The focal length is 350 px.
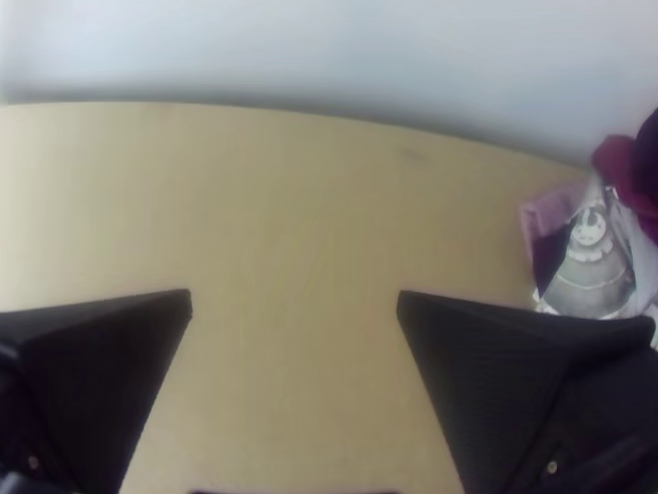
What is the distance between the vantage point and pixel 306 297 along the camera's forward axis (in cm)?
27.8

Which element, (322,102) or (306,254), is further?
(322,102)

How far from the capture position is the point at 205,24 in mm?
367

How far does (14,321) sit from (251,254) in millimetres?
251

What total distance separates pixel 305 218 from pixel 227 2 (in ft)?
0.98

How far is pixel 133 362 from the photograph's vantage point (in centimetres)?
6.5

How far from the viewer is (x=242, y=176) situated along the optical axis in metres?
0.32

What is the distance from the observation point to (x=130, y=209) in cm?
29.8

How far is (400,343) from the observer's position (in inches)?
10.52

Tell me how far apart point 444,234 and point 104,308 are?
29.7 cm

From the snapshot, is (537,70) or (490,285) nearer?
(490,285)

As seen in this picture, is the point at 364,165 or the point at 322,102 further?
the point at 322,102

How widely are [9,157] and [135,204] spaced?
0.27m

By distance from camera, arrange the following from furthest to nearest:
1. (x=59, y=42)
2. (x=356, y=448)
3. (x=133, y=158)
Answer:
(x=59, y=42), (x=133, y=158), (x=356, y=448)

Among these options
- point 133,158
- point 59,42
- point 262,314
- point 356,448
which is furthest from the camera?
point 59,42

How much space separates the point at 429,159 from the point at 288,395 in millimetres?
269

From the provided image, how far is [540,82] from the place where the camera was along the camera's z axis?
380 mm

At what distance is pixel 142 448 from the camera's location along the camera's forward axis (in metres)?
0.21

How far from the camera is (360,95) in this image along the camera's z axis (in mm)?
458

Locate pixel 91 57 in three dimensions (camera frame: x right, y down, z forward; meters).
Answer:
(-0.393, -0.309, 0.407)

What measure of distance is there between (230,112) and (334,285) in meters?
0.23

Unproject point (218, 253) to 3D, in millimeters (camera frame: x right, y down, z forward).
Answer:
(-95, 6, 288)

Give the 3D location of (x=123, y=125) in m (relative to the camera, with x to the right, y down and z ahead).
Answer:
(-0.249, -0.144, 0.345)
